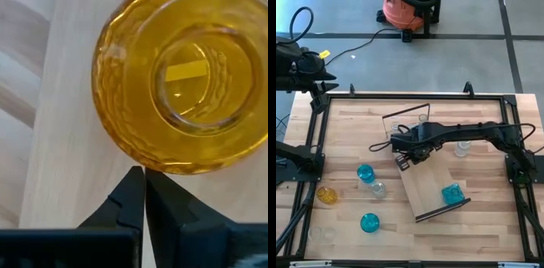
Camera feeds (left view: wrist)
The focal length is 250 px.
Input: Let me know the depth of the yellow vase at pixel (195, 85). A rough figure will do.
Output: ~9cm
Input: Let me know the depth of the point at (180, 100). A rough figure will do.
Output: ~9cm
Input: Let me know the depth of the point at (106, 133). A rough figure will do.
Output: ~17cm
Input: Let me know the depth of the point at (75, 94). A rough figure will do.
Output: ~17cm
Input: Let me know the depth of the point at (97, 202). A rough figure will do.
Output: ~19cm
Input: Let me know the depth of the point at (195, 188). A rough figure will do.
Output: ~18cm
